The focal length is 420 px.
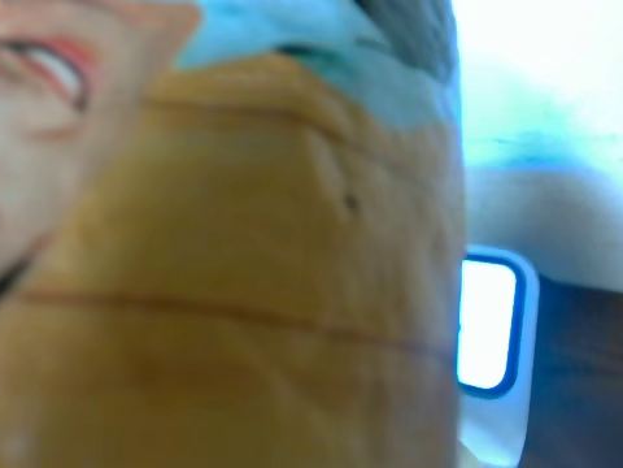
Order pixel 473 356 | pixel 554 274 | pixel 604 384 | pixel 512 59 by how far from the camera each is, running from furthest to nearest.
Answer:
pixel 554 274 > pixel 604 384 > pixel 473 356 > pixel 512 59

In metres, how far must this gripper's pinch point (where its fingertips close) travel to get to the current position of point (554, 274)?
0.297

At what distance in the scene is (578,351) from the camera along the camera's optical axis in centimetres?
29.6

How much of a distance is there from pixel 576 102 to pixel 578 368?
17.5cm

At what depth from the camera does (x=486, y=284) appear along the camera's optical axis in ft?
0.858

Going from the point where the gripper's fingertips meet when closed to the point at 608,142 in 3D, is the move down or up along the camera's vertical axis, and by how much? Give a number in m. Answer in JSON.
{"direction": "up", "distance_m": 0.084}

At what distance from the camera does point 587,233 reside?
288 millimetres

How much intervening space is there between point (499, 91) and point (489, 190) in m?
0.074

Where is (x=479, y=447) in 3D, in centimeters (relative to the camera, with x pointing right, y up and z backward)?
(9.0, -11.5, -23.0)

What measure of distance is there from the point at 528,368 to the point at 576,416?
7.0cm

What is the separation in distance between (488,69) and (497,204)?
0.331ft

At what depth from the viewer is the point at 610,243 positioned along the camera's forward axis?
0.288 meters

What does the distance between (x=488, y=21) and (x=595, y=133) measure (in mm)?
86

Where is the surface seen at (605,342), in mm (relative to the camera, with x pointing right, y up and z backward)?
(202, -75, -300)

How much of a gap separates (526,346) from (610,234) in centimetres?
10.5

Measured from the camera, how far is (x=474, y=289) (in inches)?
10.37

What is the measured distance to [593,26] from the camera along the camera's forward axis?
19.9cm

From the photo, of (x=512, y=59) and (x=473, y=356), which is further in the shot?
(x=473, y=356)

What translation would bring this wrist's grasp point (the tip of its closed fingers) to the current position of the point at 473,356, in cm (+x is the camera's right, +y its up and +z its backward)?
(9.9, -3.6, -15.3)

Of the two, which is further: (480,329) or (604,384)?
(604,384)

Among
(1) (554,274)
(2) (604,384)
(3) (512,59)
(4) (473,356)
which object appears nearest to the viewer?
(3) (512,59)

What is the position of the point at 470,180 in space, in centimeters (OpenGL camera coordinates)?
(10.7, 3.6, -29.0)

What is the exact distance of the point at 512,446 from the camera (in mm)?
226

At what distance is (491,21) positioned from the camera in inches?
8.33

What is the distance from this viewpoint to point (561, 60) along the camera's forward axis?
214mm

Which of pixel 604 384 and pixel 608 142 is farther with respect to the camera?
pixel 604 384
